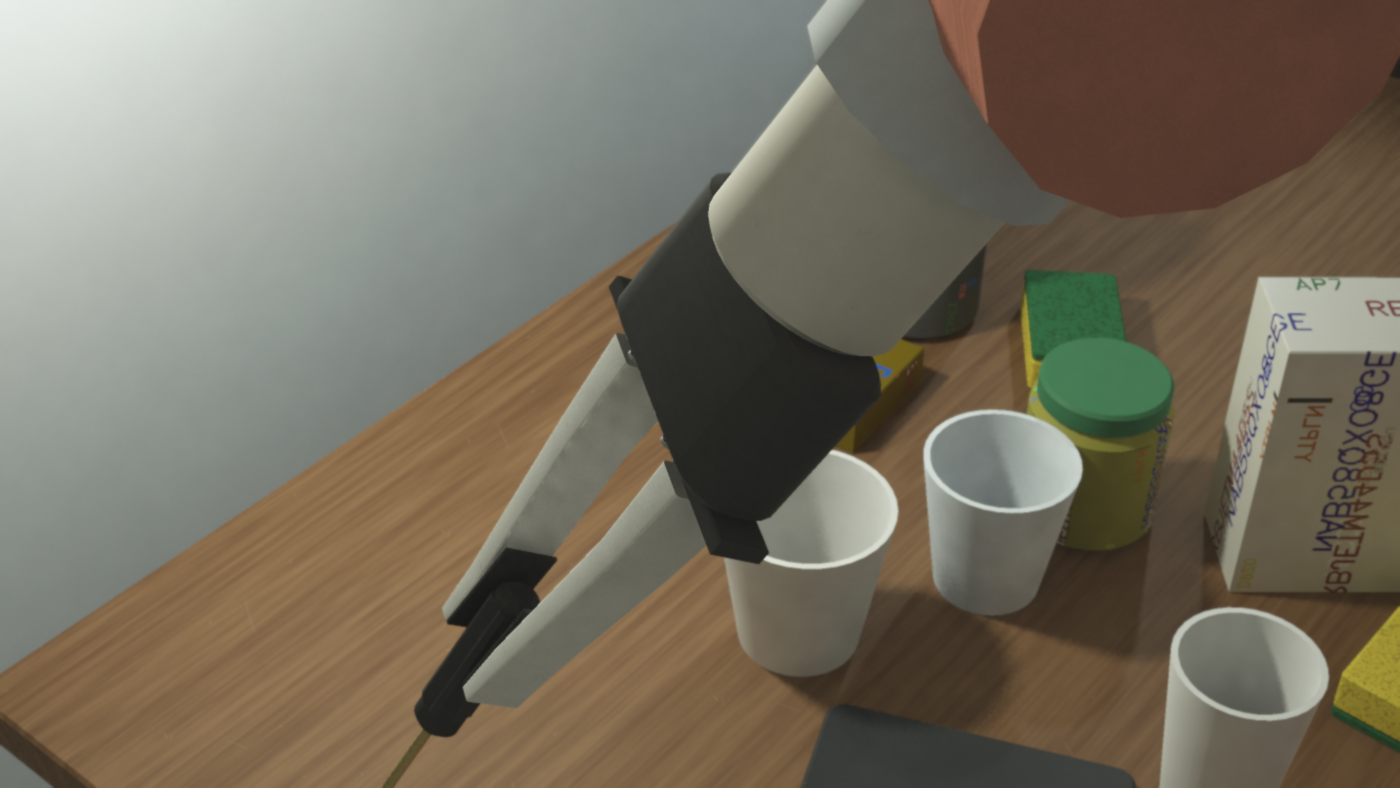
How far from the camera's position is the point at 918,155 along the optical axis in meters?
0.484

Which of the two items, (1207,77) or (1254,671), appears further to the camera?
(1254,671)

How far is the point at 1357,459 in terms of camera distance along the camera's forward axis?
100.0 cm

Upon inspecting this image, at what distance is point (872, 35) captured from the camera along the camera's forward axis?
48.5 centimetres

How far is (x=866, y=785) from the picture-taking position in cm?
94.1

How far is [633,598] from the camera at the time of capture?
593 mm

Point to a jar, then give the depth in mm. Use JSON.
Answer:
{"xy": [1108, 435], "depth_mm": 1027}

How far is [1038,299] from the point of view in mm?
1214

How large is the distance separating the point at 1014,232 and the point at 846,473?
0.371 m

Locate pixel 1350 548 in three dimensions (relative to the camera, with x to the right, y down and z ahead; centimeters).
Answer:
(33.8, 8.0, 103.9)

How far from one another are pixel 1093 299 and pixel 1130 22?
31.11 inches

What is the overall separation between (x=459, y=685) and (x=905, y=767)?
37.0 centimetres

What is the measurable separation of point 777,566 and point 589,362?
298 mm

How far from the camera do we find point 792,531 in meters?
1.032

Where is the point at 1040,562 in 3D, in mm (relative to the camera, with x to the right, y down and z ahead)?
(174, 86, 1022)

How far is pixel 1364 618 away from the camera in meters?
1.044

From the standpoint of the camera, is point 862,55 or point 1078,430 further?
point 1078,430

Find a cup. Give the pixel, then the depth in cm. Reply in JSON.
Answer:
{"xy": [998, 474], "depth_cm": 105.9}

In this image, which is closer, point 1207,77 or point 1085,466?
point 1207,77
